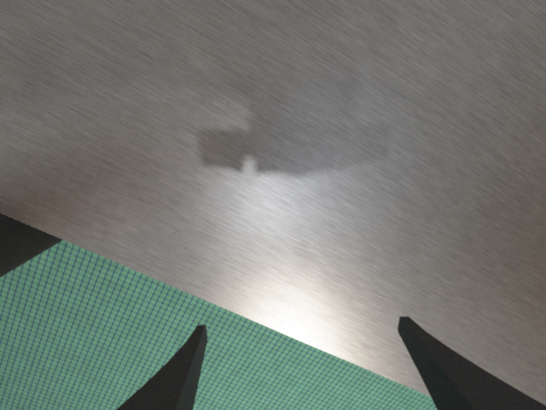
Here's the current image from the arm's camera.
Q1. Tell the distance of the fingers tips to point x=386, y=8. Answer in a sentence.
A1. The straight-line distance between the gripper tips and point x=386, y=8 is 18.6 cm.

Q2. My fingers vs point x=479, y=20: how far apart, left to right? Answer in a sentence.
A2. To be in line with point x=479, y=20, the fingertips should slide 12.1 cm right.

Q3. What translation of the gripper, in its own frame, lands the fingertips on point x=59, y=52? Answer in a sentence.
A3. Relative to the jaws and in their own frame, point x=59, y=52 is 14.2 cm left, 10.3 cm up and 12.3 cm forward.

